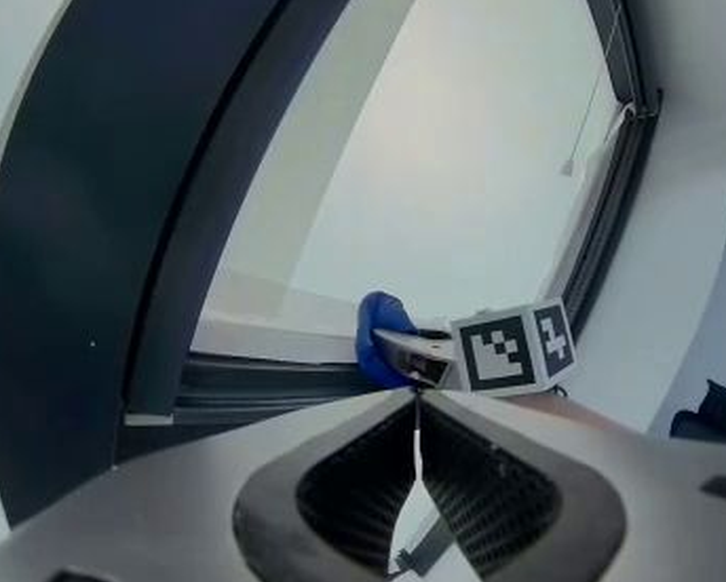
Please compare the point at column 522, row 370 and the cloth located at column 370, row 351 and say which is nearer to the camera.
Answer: the point at column 522, row 370
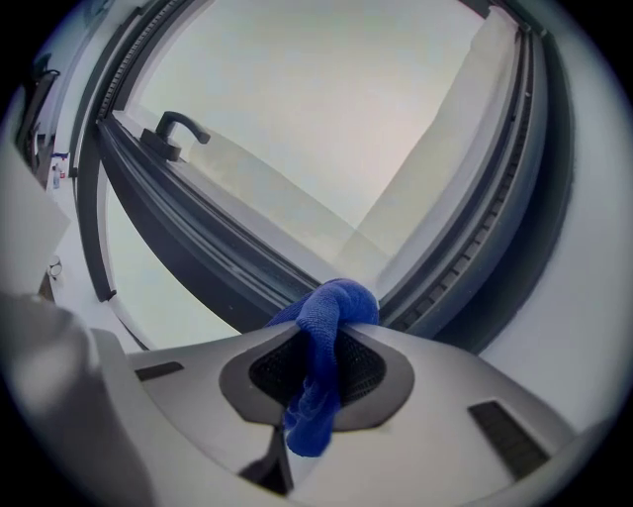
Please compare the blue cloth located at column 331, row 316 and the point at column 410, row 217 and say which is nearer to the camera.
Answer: the blue cloth located at column 331, row 316
